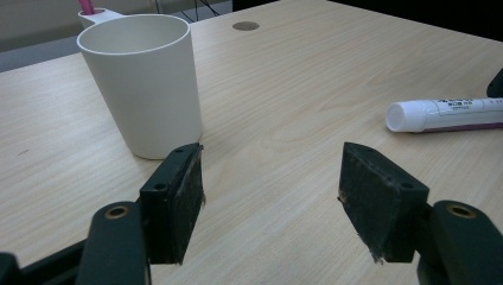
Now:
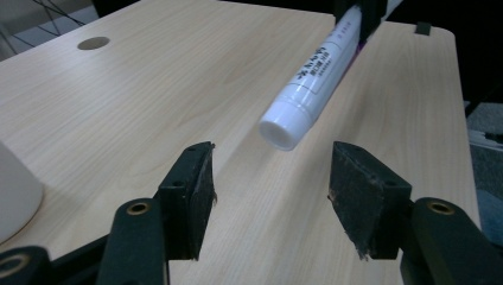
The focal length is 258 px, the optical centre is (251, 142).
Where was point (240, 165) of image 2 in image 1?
hidden
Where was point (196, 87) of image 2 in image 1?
[338, 81]
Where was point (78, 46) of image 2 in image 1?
[233, 26]
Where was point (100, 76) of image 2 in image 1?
[250, 53]
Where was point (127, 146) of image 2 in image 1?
[271, 115]
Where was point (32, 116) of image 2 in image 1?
[195, 71]
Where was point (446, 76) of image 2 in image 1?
out of view
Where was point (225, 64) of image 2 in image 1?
[370, 68]
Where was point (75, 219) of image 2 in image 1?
[224, 159]
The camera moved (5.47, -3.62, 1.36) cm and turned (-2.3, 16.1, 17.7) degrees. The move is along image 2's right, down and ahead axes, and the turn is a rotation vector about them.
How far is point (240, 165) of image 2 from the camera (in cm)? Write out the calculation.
Same point in image 1: hidden, so can't triangulate
Depth by eye ≈ 22.4 cm
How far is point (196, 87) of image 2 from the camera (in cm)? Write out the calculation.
Same point in image 1: (338, 81)
Lens distortion: small
Corrected for the turn = (338, 81) rotated by (2.3, -16.1, -17.7) degrees = (241, 61)
Shift in x = 241 - 196 = 45 px
Pixels from centre = 241 - 251 = -10 px
Depth = (focal length × move right - pixels from centre × move ahead) / shift = (258 × 5.47 - (-10) × 1.36) / 45 = (1411.26 - (-13.6)) / 45 = 1424.86 / 45 = 31.7 cm
